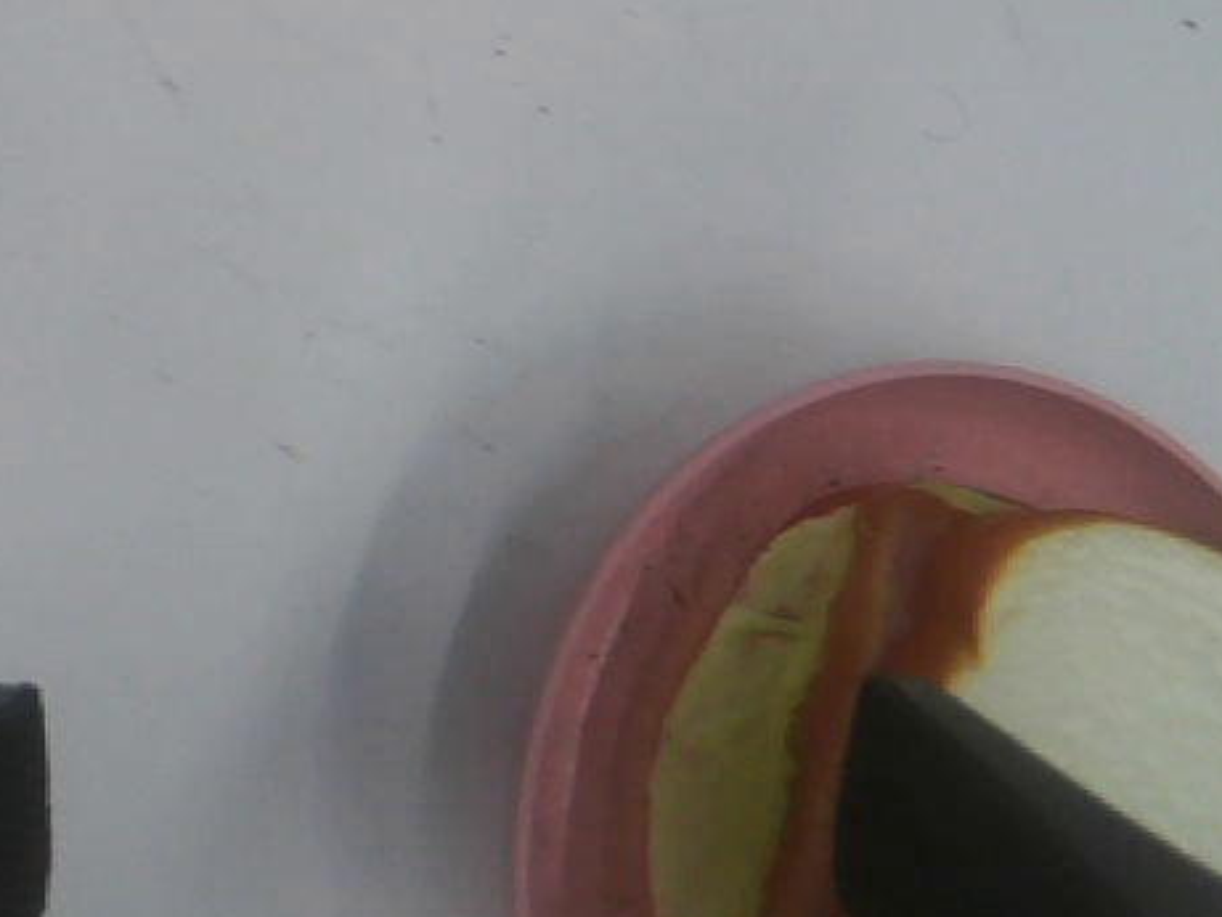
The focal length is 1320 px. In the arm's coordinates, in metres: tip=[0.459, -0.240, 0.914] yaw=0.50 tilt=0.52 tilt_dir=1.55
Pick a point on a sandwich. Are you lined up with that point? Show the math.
Sandwich: at (1117, 693)
Going straight down, the gripper lands at: (220, 644)
Offset right in the image: about 0.169 m
Offset up in the image: about -0.009 m
Image right, in the arm's axes = (cos(yaw), sin(yaw)) = (cos(0.50), sin(0.50)) = (0.878, 0.479)
Image up, in the arm's axes = (-sin(yaw), cos(yaw)) = (-0.479, 0.878)
Move = offset right * image right + offset up * image up = 0.169 * (0.878, 0.479) + (-0.009) * (-0.479, 0.878) = (0.153, 0.073) m
Goal = tip + move = (0.459, -0.240) + (0.153, 0.073) = (0.612, -0.167) m
Distance to move = sqrt(0.153^2 + 0.073^2) = 0.170 m
Lined up (within 0.02 m)? 0.170 >= 0.02, so no
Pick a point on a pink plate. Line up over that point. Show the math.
Pink plate: at (592, 722)
Going straight down, the gripper lands at: (220, 644)
Offset right in the image: about 0.075 m
Offset up in the image: about -0.017 m
Image right, in the arm's axes = (cos(yaw), sin(yaw)) = (cos(0.50), sin(0.50)) = (0.878, 0.479)
Image up, in the arm's axes = (-sin(yaw), cos(yaw)) = (-0.479, 0.878)
Move = offset right * image right + offset up * image up = 0.075 * (0.878, 0.479) + (-0.017) * (-0.479, 0.878) = (0.074, 0.021) m
Goal = tip + move = (0.459, -0.240) + (0.074, 0.021) = (0.533, -0.219) m
Distance to move = sqrt(0.074^2 + 0.021^2) = 0.077 m
Lined up before moving (within 0.02 m)? 0.077 >= 0.02, so no
